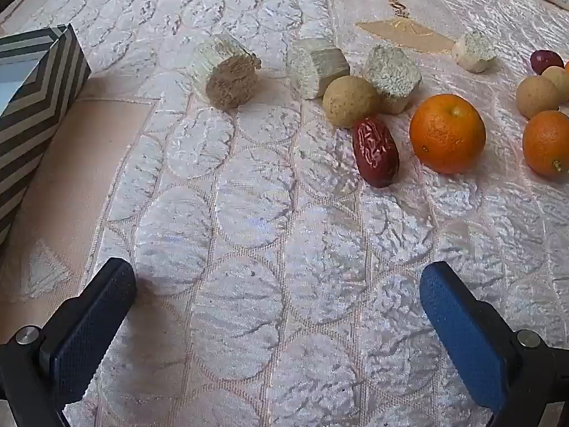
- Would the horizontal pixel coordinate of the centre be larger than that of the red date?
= no
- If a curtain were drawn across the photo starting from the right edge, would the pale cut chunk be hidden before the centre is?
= yes
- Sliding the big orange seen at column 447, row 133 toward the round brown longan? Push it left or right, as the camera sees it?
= left
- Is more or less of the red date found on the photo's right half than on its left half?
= more
